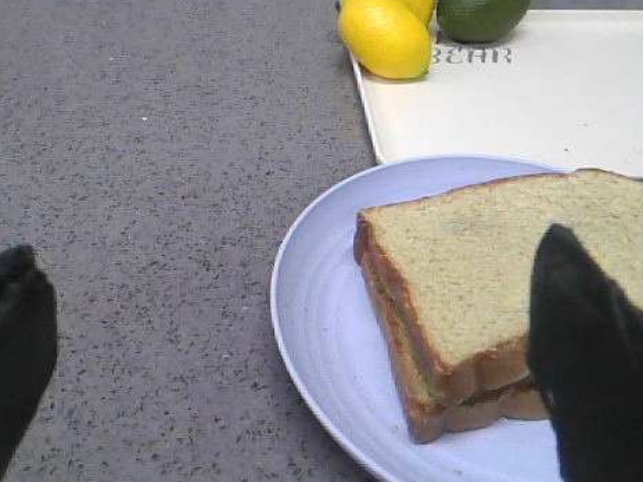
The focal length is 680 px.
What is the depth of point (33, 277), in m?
0.092
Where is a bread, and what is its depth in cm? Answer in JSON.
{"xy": [445, 259], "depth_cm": 30.2}
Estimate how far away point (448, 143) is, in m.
0.468
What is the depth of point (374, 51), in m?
0.519
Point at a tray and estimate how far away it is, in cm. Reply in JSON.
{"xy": [609, 90], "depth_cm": 53.6}
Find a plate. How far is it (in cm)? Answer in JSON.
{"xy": [495, 471], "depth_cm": 26.9}
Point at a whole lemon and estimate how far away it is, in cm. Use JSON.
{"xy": [381, 31], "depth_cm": 51.3}
